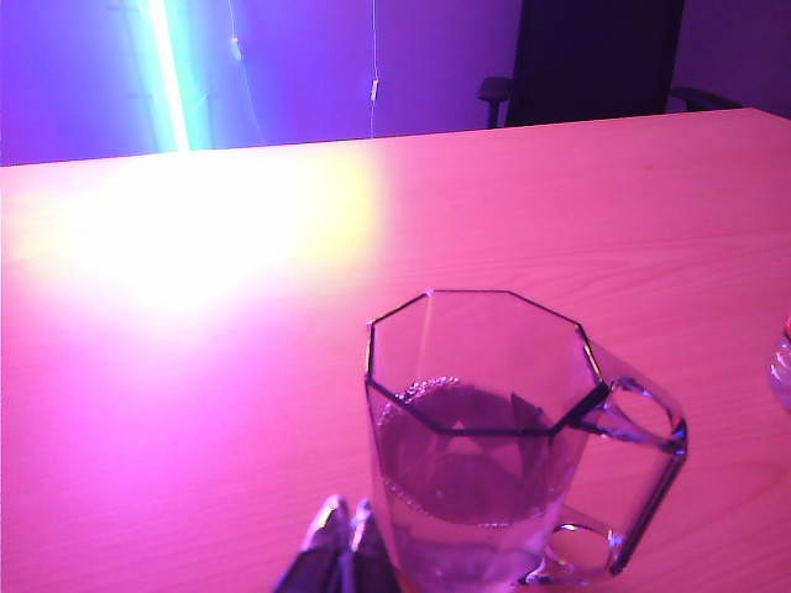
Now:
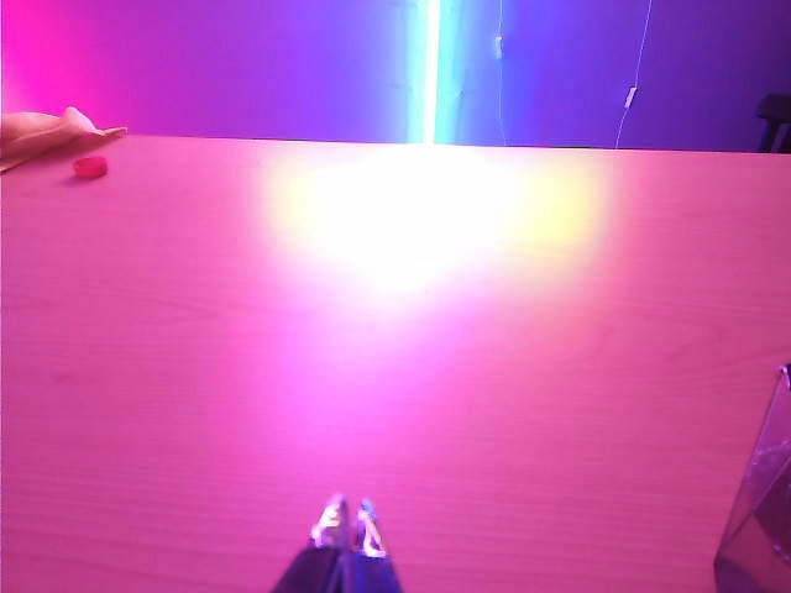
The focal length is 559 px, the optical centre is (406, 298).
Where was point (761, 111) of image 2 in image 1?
[481, 93]
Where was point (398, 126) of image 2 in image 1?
[144, 136]
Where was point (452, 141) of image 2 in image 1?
[210, 146]
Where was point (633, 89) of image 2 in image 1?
[375, 82]
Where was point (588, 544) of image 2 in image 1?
[281, 520]
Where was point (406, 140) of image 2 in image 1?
[156, 149]
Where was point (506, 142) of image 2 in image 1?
[265, 142]
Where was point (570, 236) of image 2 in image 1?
[287, 229]
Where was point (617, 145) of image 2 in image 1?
[372, 134]
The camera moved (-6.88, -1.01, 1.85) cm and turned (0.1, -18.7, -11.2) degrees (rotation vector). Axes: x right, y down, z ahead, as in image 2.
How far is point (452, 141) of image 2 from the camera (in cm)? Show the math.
In image 1: (210, 146)
Lens distortion: small
Without the rotation = (210, 146) rotated by (-0.1, 18.7, 11.2) degrees = (430, 138)
Shift in x = 430 - 452 = -22 px
Pixels from centre = 430 - 406 = 24 px
Depth = (focal length * move right - pixels from centre * move ahead) / shift = (559 * (-6.88) - 24 * 1.85) / (-22) = (-3845.92 - 44.4) / (-22) = -3890.32 / (-22) = 176.8 cm
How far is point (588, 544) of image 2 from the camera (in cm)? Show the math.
In image 1: (281, 520)
Lens distortion: small
Without the rotation = (281, 520) rotated by (-0.1, 18.7, 11.2) degrees = (425, 504)
Shift in x = 425 - 588 = -163 px
Pixels from centre = 425 - 406 = 19 px
Depth = (focal length * move right - pixels from centre * move ahead) / shift = (559 * (-6.88) - 19 * 1.85) / (-163) = (-3845.92 - 35.15) / (-163) = -3881.07 / (-163) = 23.8 cm
